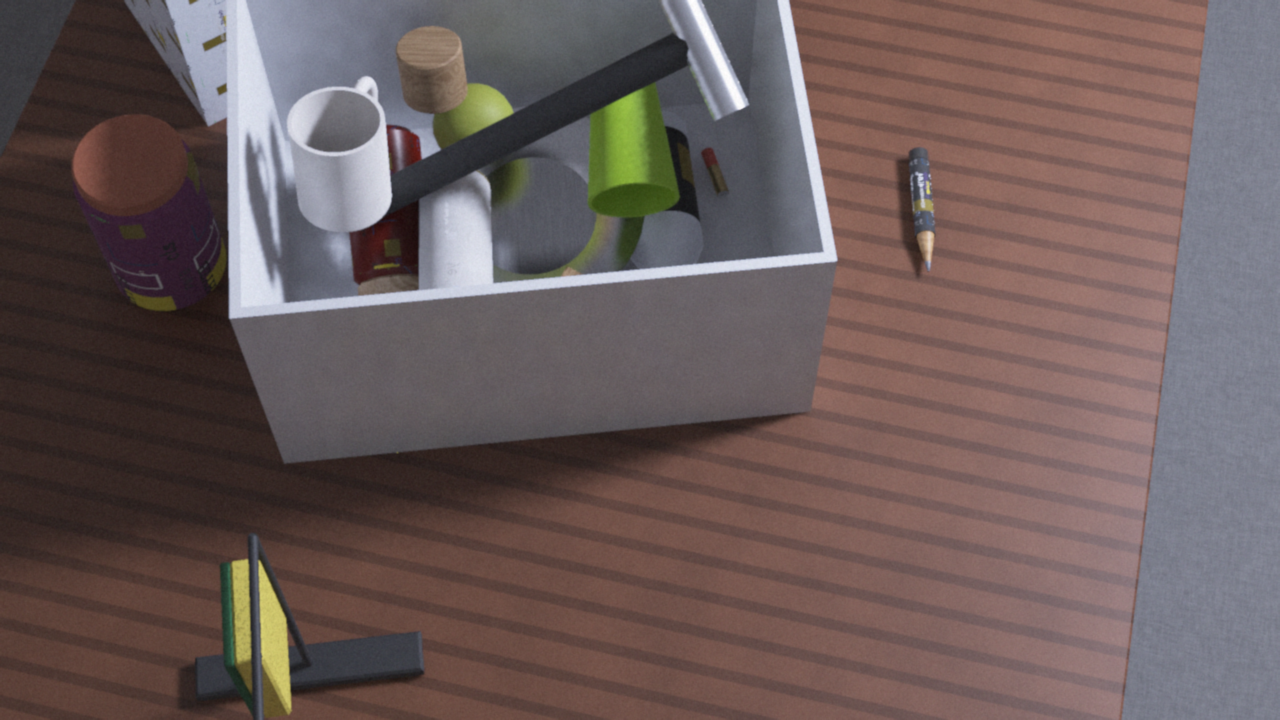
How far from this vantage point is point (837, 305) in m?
1.50

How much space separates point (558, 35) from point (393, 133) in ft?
0.51

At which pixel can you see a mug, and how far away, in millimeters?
[342, 176], 1320 millimeters

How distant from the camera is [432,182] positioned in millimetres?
1386

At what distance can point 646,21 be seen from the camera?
1490mm

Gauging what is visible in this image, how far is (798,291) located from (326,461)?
391 mm

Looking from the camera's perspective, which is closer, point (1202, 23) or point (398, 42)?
point (398, 42)

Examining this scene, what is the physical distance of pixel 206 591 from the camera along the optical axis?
1.39 meters

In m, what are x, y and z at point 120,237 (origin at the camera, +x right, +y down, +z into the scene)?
(-0.380, -0.090, 1.402)

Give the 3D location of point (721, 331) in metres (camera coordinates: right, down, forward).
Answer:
(0.057, -0.020, 1.335)

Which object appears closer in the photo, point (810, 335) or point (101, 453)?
point (810, 335)

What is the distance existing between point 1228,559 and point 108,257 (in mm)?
1440

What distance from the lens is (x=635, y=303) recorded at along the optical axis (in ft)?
4.22

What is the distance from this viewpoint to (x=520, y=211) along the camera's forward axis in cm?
149.6

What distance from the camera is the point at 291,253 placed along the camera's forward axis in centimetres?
152.4

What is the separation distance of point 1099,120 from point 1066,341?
0.708 feet

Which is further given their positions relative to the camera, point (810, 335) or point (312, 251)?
point (312, 251)

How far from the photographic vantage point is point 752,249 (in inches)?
60.09

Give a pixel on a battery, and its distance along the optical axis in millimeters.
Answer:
(715, 172), 1549 millimeters
